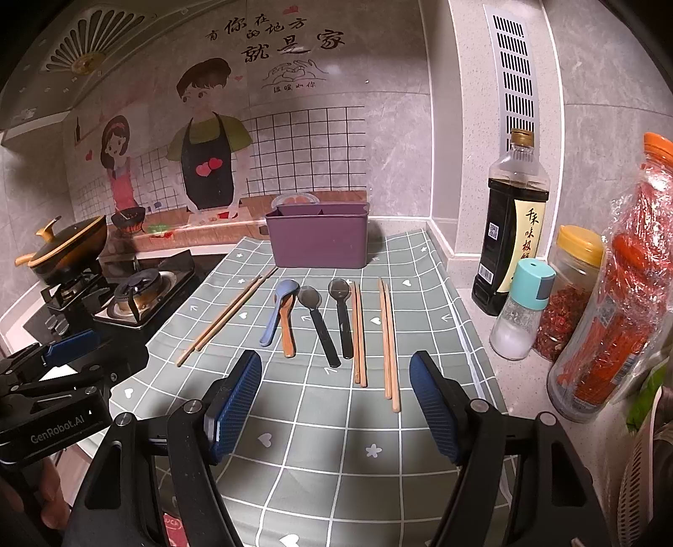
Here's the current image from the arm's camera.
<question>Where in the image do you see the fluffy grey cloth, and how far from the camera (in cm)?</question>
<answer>Not in view</answer>
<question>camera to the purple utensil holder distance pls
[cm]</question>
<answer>Approx. 45.1 cm</answer>
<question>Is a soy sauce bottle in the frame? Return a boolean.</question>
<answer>True</answer>
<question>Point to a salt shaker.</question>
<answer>(522,312)</answer>
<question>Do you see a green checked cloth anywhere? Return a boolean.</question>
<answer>True</answer>
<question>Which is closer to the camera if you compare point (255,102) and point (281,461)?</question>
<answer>Point (281,461)</answer>
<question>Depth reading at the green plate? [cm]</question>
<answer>Green plate not visible</answer>
